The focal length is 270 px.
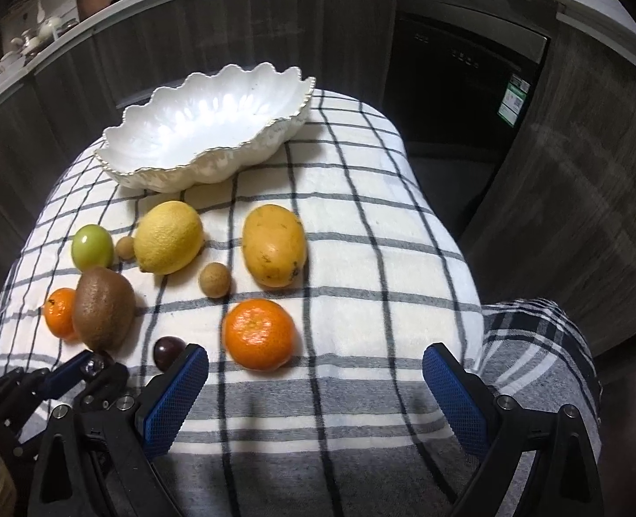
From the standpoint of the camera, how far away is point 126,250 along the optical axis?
206 mm

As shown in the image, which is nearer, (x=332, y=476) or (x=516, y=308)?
(x=332, y=476)

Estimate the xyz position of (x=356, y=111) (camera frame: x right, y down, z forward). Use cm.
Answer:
(6.0, -22.9, 37.4)

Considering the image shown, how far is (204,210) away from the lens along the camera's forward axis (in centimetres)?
25.2

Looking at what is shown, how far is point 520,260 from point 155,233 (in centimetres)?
48.7

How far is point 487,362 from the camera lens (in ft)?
0.50

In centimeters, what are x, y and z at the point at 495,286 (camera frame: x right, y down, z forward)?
(33.2, 4.9, 42.5)

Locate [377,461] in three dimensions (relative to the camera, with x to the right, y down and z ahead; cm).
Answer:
(3.7, 12.5, 12.9)

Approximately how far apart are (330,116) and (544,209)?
34.8 centimetres

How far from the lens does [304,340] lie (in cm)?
18.0

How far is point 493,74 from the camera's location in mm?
310

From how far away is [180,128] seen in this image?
1.121 feet

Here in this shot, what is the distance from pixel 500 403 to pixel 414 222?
0.20 metres

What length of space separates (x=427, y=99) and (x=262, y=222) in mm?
897

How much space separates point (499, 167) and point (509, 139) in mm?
59

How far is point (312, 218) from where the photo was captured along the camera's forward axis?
244mm

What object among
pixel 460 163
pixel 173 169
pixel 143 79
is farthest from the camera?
pixel 460 163

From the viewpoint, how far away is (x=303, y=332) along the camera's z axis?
183mm

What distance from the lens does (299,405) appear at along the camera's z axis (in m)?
0.15

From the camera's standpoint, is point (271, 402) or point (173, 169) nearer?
point (271, 402)

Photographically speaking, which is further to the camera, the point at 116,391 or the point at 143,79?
the point at 143,79

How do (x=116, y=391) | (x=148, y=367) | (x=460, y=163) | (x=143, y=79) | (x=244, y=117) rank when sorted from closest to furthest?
(x=116, y=391)
(x=148, y=367)
(x=244, y=117)
(x=143, y=79)
(x=460, y=163)

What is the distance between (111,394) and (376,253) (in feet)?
0.74
